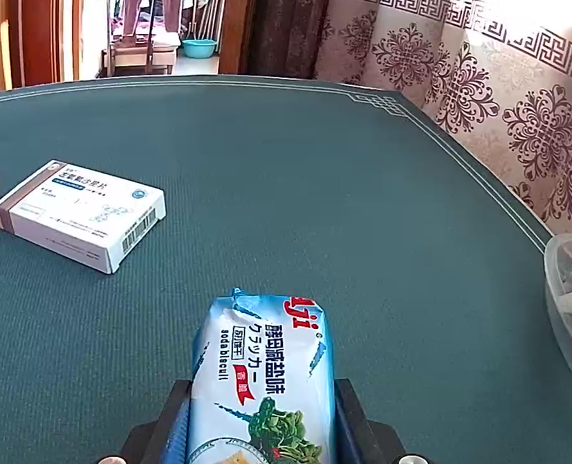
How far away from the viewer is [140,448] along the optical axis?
78mm

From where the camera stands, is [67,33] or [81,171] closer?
[81,171]

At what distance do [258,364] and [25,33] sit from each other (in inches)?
61.38

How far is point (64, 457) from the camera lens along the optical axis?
125 mm

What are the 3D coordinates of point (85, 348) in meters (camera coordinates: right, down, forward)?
(-0.097, 0.054, 0.169)

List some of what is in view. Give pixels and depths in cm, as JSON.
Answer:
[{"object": "white medicine box", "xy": [83, 214], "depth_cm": 21.5}, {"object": "blue-and-white soda cracker pack", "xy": [264, 414], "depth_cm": 9.6}, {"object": "green table", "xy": [391, 196], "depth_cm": 33.7}]

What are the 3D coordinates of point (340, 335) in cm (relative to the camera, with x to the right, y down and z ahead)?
(3.0, 5.5, 20.6)

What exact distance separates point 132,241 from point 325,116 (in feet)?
1.00

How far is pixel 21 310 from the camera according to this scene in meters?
0.18

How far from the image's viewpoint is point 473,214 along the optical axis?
346mm

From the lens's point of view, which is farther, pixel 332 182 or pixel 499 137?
pixel 499 137

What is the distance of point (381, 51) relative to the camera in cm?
70.9

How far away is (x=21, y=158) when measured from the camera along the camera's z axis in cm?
29.2

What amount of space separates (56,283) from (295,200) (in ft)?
0.59

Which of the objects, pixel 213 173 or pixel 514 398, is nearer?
pixel 514 398

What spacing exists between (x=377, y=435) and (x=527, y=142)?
55.3cm

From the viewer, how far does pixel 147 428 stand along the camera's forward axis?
0.09 metres

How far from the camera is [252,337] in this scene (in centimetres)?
11.4
